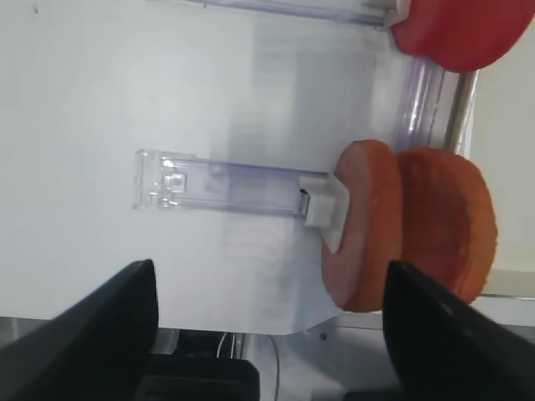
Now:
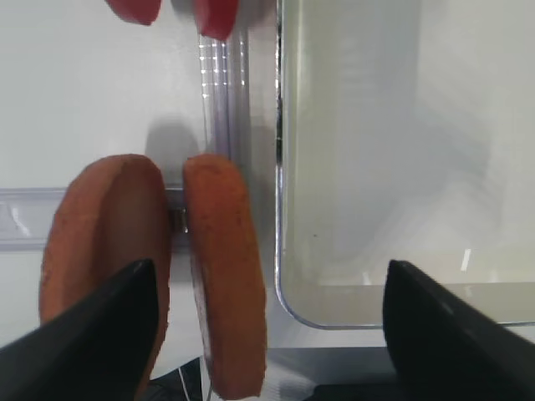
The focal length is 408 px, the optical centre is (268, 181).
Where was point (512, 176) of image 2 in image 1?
out of view
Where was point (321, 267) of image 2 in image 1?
hidden
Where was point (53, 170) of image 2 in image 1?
[268, 151]
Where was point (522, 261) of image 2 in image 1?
out of view
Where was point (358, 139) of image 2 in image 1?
[485, 151]
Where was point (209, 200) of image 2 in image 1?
[449, 168]
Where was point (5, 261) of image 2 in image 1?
[210, 219]
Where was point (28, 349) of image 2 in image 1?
on the gripper
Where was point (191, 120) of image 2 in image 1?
[375, 125]
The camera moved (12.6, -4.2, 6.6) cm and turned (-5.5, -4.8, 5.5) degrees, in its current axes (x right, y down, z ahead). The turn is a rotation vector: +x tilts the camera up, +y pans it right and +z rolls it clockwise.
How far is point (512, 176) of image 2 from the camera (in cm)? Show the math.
Match in image 1: out of view, so can't triangulate
Depth ≈ 21.0 cm
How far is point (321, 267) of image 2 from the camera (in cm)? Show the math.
Match in image 1: hidden, so can't triangulate
Depth ≈ 23.0 cm
